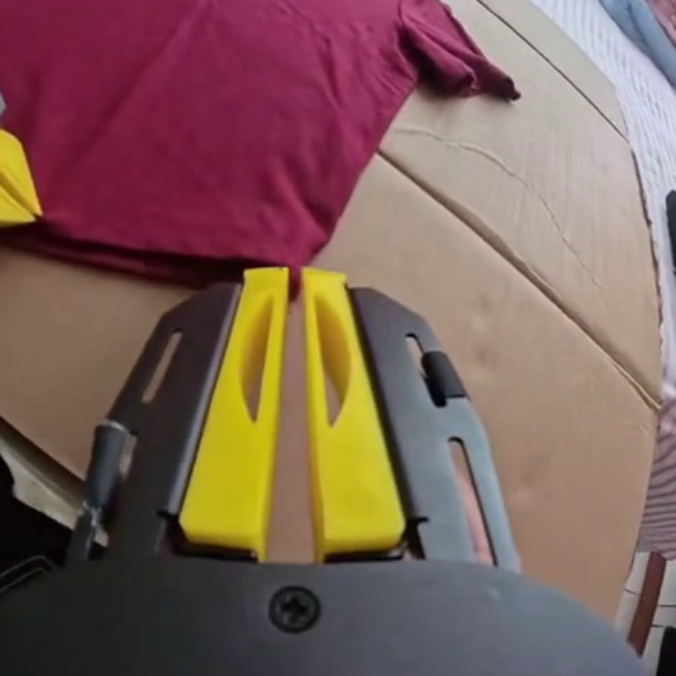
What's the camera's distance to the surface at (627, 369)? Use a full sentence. Measured from the camera, the surface at (627, 369) is 369 millimetres away.
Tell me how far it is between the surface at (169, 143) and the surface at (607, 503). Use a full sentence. The surface at (169, 143) and the surface at (607, 503) sit about 414 millimetres from each other.
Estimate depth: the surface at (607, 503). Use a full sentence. The surface at (607, 503) has a depth from the camera of 310 millimetres.
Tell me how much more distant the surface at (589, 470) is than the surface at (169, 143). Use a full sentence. The extra depth of the surface at (589, 470) over the surface at (169, 143) is 94 millimetres.
